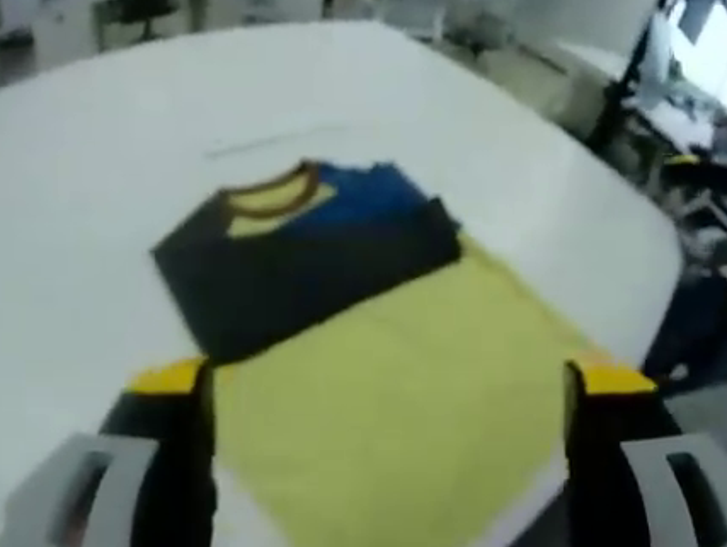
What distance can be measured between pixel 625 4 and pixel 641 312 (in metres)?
4.813

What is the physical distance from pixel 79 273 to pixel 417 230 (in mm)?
402

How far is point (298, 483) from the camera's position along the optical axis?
0.247 meters

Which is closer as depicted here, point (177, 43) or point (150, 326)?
point (150, 326)

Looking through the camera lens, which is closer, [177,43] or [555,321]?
[555,321]

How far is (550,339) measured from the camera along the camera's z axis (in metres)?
0.363

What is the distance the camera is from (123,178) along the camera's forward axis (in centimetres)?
40.5

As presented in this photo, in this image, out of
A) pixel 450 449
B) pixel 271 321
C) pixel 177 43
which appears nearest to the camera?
pixel 450 449

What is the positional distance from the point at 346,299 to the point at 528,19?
5356mm

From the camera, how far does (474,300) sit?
38.4 centimetres

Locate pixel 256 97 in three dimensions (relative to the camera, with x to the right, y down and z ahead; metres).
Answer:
(-0.200, -0.309, 0.579)

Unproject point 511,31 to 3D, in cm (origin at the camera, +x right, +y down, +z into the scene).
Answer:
(143.2, -229.5, 271.1)

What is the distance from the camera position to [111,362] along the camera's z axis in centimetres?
26.9

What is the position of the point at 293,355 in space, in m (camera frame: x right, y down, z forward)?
(-0.062, 0.074, 0.313)

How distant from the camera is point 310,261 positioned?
37.8cm

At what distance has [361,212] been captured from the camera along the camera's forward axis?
43.4 cm

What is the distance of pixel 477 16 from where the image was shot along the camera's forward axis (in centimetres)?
264.2

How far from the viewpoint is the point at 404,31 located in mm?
1940

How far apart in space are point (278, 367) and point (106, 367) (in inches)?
6.56

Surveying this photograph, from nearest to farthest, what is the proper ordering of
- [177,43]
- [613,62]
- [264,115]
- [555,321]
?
[555,321], [264,115], [177,43], [613,62]

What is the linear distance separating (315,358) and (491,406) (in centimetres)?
16.7

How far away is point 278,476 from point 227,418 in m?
0.062

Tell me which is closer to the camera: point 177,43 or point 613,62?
point 177,43
